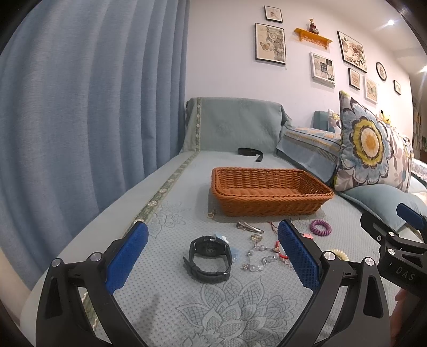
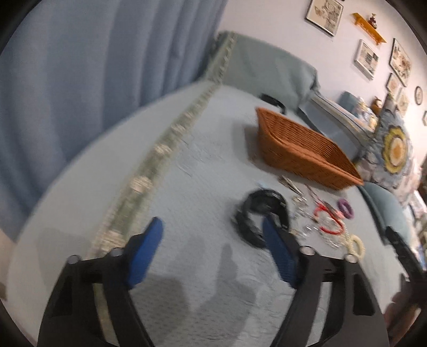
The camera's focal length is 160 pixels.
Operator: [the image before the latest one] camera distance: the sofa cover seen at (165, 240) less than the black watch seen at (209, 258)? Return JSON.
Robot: {"result": false}
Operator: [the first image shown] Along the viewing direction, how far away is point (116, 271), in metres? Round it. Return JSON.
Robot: {"result_m": 0.06}
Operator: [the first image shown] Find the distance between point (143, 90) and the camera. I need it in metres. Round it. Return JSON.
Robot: {"result_m": 0.68}
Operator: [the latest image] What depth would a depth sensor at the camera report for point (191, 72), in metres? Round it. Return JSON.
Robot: {"result_m": 0.77}
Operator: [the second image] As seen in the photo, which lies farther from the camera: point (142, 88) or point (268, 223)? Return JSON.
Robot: {"result": "point (142, 88)"}
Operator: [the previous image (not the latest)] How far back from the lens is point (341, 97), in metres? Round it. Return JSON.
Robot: {"result_m": 0.43}
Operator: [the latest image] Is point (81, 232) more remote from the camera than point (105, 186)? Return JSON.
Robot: {"result": false}
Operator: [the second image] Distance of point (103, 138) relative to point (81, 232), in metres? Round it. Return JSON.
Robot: {"result_m": 0.21}
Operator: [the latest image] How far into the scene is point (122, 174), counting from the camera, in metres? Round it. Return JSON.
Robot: {"result_m": 0.20}
